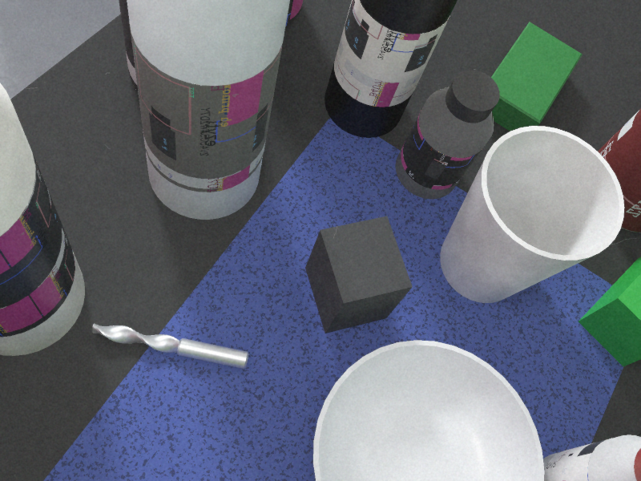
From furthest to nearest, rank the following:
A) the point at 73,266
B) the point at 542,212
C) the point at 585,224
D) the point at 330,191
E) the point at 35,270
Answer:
1. the point at 330,191
2. the point at 542,212
3. the point at 585,224
4. the point at 73,266
5. the point at 35,270

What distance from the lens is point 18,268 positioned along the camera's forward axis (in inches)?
12.50

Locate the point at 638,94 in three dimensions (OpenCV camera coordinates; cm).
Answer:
(26.2, -12.1, 57.6)

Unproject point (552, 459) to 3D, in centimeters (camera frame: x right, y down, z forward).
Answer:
(14.0, 13.2, 42.2)

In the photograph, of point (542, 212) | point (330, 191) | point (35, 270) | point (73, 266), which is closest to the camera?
point (35, 270)

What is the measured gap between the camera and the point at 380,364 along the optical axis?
0.42 meters

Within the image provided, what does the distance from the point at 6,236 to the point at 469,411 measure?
0.29 meters

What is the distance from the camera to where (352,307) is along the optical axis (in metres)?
0.41

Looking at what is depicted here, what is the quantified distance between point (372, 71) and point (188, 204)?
145 mm

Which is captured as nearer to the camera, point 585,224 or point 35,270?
point 35,270

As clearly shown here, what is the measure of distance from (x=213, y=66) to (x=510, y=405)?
10.44 inches

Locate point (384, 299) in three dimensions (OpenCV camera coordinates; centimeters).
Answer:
(3.8, 3.5, 41.2)

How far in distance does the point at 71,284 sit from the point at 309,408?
159 millimetres

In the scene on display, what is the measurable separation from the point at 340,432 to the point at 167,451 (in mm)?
101

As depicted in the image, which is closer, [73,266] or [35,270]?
[35,270]

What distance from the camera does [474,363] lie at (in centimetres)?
42.7

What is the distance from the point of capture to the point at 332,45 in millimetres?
544

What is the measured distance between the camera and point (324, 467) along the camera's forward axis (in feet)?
1.29

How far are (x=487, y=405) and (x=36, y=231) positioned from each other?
0.28 meters

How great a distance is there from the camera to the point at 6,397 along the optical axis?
0.40 metres

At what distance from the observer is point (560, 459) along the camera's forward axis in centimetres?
41.0

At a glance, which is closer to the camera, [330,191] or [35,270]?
[35,270]

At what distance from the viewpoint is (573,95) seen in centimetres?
56.4
